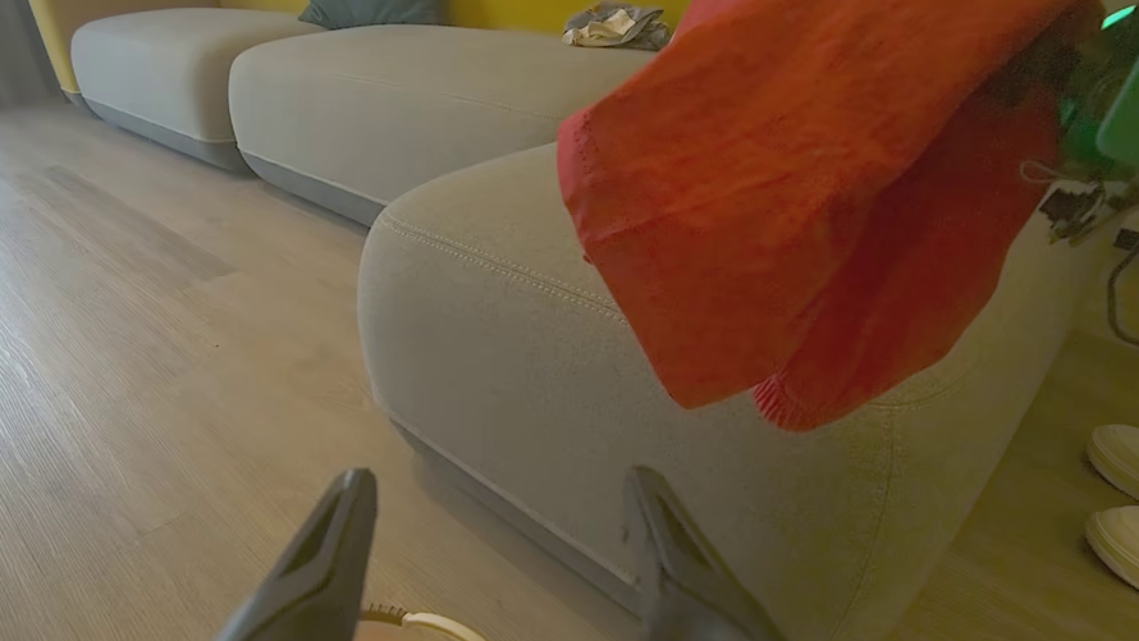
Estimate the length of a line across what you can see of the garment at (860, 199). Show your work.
Physical span ≈ 13.4 cm
Edge pixels: (565, 199), (1038, 199)
Span in pixels = 1038 - 565 = 473 px
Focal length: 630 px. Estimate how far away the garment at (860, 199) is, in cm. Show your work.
Distance from the camera = focal length * physical span / span in pixels = 630 * 13.4 / 473 = 17.8 cm
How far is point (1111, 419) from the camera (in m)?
0.909
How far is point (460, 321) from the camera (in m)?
0.553
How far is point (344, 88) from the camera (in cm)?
122.3
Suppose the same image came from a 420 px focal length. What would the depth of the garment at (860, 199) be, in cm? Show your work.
Distance from the camera = focal length * physical span / span in pixels = 420 * 13.4 / 473 = 11.9 cm
